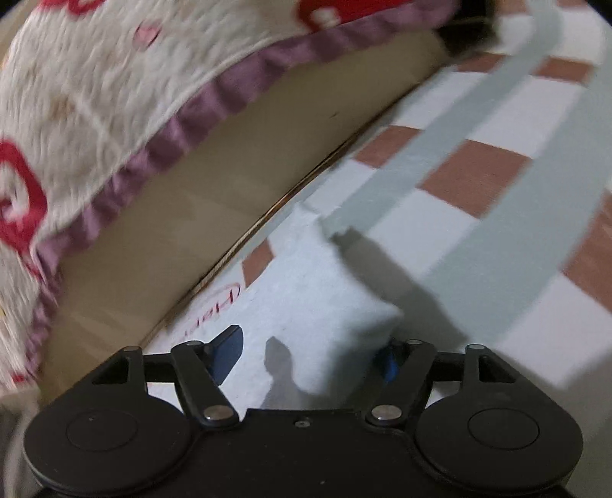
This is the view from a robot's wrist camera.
[INFO] depth offset the spot at pixel column 90, row 309 relative to the spot at pixel column 409, row 73: 7.7cm
[INFO] depth offset the spot at pixel column 512, row 139 relative to the spot at pixel column 166, row 369: 8.2cm
[INFO] depth offset the spot at pixel column 346, row 38 relative to the spot at pixel column 409, row 300: 10.3cm
